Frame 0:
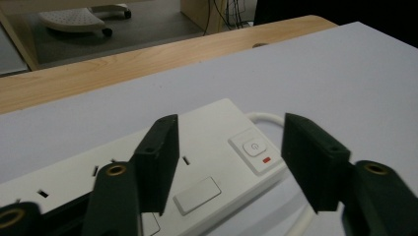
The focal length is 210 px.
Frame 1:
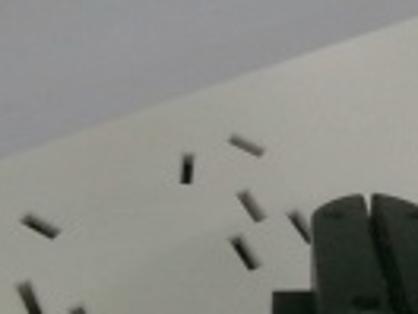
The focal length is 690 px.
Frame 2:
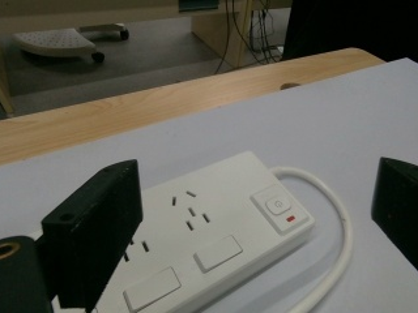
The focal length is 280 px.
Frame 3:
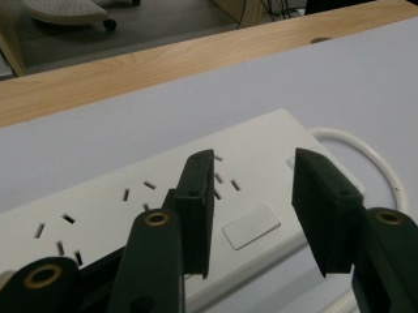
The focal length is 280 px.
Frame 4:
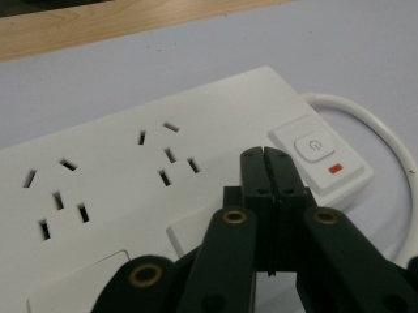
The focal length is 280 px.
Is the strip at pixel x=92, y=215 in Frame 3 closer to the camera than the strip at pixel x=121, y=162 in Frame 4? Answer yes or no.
No
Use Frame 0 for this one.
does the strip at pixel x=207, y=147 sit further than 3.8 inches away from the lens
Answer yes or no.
Yes
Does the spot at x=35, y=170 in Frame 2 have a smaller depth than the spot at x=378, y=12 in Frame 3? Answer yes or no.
Yes
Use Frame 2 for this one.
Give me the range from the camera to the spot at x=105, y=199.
3.0 inches
